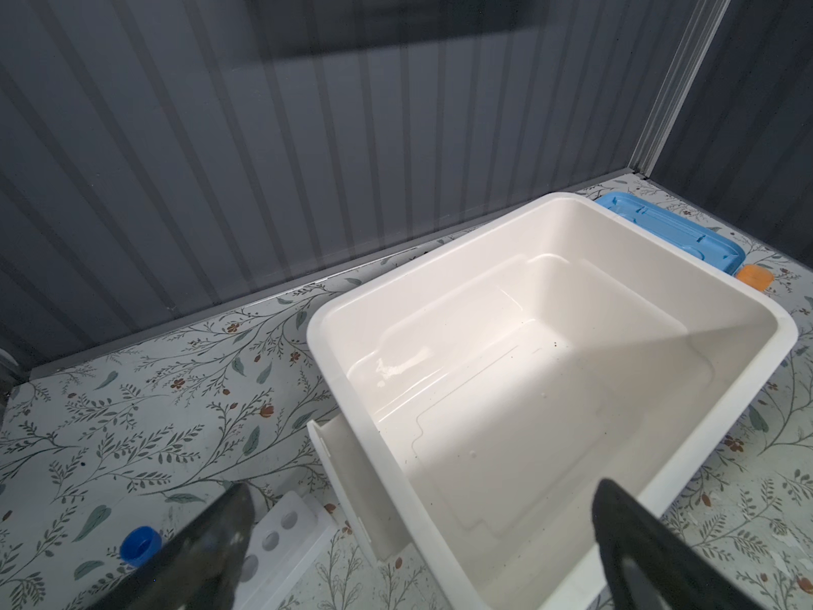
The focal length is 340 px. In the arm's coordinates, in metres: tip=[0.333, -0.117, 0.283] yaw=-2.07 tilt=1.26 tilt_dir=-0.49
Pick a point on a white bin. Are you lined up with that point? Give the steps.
White bin: pixel (788, 338)
Where the gripper would land if it went straight down: (426, 574)
Offset right in the picture ≈ 0.271 m
Offset up in the picture ≈ 0.128 m
Picture right, in the arm's axes = (cos(yaw), sin(yaw)) = (cos(-2.07), sin(-2.07)) = (-0.479, -0.878)
Picture up, in the arm's axes = (-sin(yaw), cos(yaw)) = (0.878, -0.479)
Move = offset right × picture right + offset up × picture up = 0.271 × (-0.479, -0.878) + 0.128 × (0.878, -0.479) = (-0.017, -0.299) m
Goal = tip + move = (0.333, -0.117) + (-0.017, -0.299) = (0.316, -0.416) m
Length of the move = √((-0.017)² + (-0.299)²) = 0.299 m
Lined up (within 0.02 m)? 0.299 ≥ 0.02, so no
